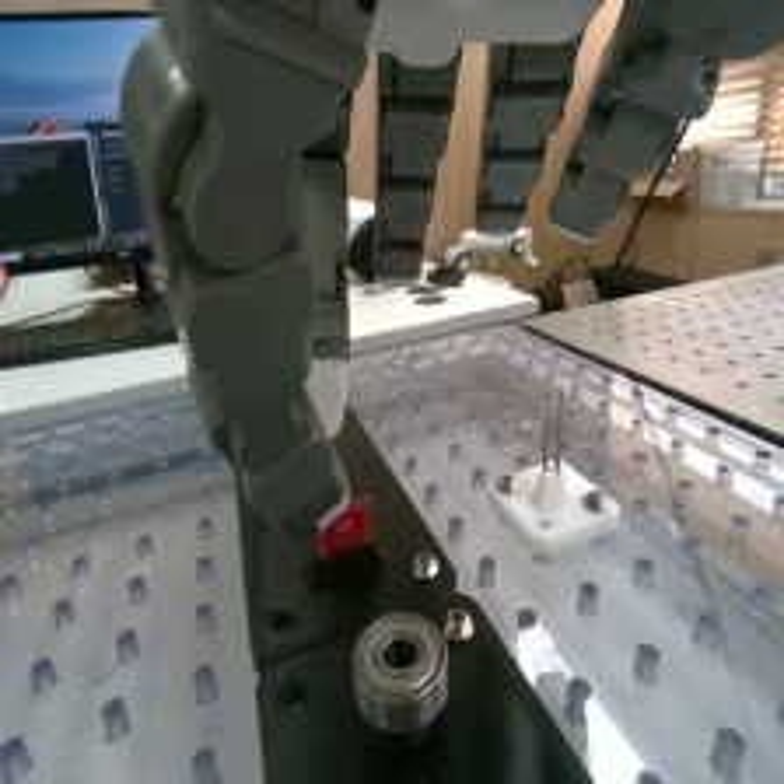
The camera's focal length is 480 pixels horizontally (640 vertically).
The distance between the lens and the round metal fitting at 400,663 is 12.0 cm.
The physical width of the round metal fitting at 400,663 comes out to 2.1 cm.
